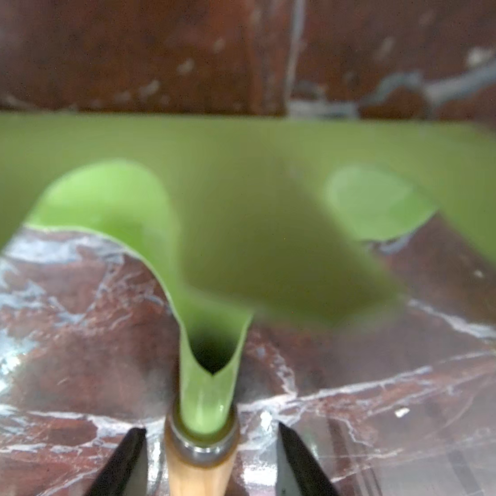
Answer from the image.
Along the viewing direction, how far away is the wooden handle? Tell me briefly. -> Maybe 88 mm.
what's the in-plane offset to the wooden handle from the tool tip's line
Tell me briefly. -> Just 4 mm left and 5 mm down.
